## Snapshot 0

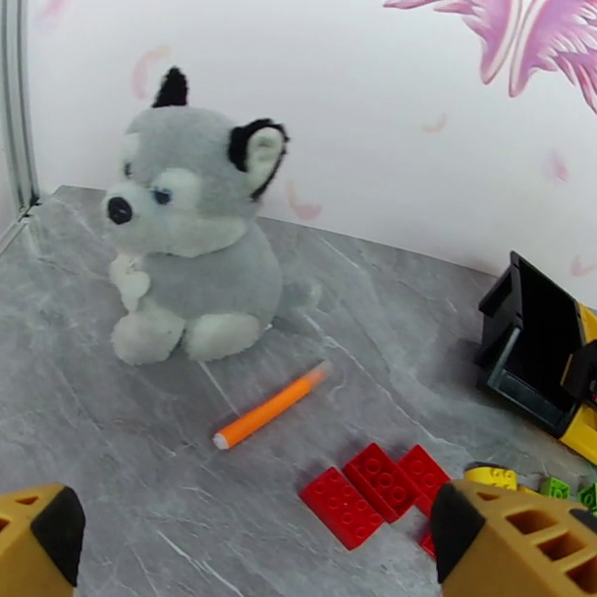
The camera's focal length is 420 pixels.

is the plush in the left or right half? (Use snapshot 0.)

left

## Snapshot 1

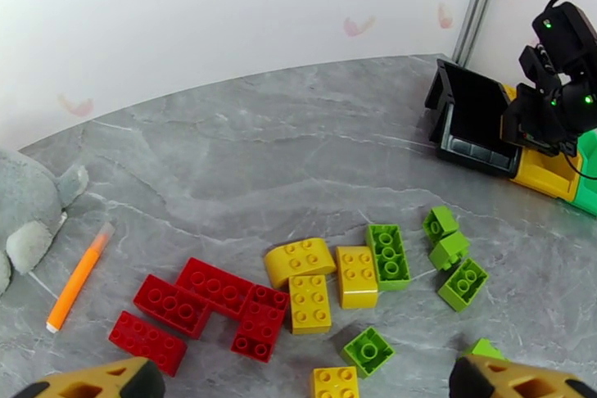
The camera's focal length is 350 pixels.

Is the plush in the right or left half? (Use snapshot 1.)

left

